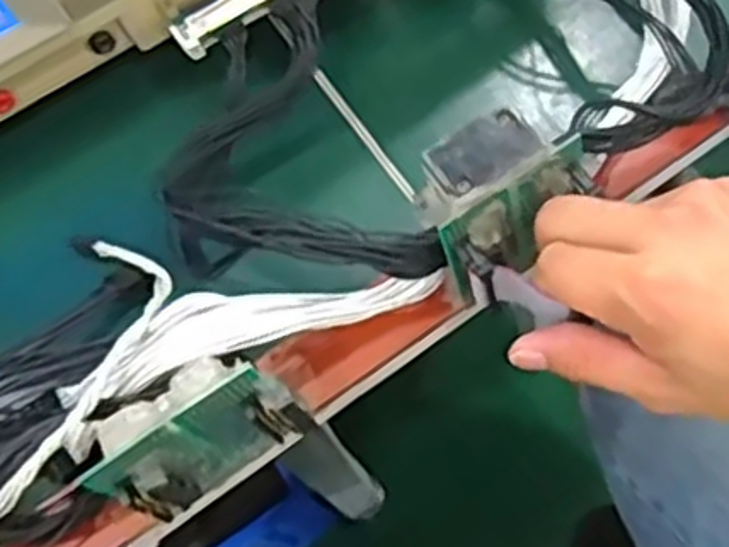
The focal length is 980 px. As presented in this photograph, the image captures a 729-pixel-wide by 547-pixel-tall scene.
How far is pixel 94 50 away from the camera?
0.472 metres

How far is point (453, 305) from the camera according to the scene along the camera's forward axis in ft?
1.371

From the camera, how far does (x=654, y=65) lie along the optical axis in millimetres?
431

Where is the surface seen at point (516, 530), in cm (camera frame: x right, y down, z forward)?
(17.0, 27.8, 108.5)

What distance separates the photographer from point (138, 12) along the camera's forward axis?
0.460m

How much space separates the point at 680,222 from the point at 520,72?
16.3 cm

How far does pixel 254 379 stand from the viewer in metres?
0.360

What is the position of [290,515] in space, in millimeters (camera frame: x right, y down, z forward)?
(-72, 264, 1156)

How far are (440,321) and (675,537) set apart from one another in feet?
0.839

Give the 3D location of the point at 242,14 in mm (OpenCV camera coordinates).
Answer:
(-52, -117, 450)

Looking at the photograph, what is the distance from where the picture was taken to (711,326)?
0.313m

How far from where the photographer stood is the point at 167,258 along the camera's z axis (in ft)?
1.476

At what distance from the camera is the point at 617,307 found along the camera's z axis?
1.058 feet

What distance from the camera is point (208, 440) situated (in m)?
0.379
